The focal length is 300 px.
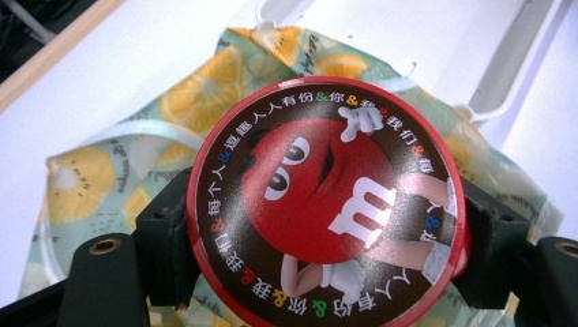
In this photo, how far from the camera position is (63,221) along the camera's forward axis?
0.488ft

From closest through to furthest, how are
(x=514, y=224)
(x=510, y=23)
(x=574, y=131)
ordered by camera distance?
(x=514, y=224)
(x=574, y=131)
(x=510, y=23)

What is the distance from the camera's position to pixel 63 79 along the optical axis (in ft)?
0.981

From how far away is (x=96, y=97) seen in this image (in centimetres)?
28.9

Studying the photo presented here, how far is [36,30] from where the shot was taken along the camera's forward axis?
128.4cm

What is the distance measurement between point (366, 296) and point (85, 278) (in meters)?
0.056

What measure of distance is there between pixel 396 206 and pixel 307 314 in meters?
0.031

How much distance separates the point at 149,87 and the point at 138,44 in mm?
67

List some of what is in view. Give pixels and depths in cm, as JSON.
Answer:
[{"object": "cloth", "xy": [137, 143], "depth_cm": 16.5}, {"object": "round tin", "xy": [327, 205], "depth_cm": 7.0}]

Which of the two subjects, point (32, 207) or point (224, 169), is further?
point (32, 207)

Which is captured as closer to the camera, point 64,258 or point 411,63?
point 64,258

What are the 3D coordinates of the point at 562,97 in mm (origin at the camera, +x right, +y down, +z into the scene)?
(216, -53, 233)

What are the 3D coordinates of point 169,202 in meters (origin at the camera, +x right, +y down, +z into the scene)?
(-0.030, 0.010, 0.074)

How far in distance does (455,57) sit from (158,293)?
28.6cm

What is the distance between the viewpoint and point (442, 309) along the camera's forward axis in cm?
13.6

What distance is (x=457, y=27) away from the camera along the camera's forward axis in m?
0.270

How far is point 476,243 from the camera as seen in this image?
71 millimetres

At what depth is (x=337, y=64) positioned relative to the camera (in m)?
0.170
